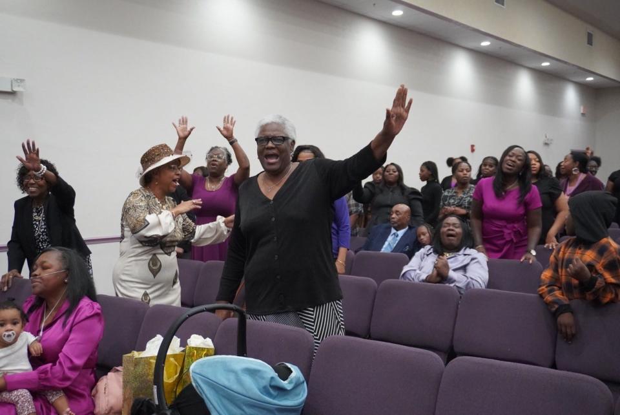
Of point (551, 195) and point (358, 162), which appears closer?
point (358, 162)

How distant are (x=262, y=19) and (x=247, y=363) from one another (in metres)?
6.25

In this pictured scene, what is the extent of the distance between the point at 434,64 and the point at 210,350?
28.9 feet

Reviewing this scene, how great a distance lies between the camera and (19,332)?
2.42m

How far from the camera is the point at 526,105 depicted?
41.7ft

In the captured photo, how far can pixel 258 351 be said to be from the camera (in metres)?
2.23

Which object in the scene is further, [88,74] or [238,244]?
[88,74]

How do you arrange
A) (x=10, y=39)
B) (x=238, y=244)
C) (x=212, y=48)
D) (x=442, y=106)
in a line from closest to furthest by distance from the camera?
(x=238, y=244), (x=10, y=39), (x=212, y=48), (x=442, y=106)

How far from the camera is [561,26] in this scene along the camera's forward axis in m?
11.6

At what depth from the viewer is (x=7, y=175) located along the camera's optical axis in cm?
528

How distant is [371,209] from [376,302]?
2879mm

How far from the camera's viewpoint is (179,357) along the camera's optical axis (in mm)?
2094

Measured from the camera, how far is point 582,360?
2529 millimetres

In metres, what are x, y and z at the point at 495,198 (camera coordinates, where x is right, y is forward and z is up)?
(1.26, 4.03, 0.06)

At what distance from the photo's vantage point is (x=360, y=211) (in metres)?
6.27

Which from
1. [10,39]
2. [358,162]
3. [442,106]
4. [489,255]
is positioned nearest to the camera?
[358,162]

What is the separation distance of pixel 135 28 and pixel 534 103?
963 cm

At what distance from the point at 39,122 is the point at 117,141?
0.79 metres

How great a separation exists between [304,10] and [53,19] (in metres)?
3.38

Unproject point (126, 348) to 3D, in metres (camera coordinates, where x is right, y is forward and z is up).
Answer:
(-0.86, 2.79, -0.66)

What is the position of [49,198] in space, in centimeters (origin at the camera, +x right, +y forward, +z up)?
(-164, 373, 6)

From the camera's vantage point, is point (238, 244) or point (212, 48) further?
point (212, 48)

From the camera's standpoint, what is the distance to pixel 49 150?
18.2 feet
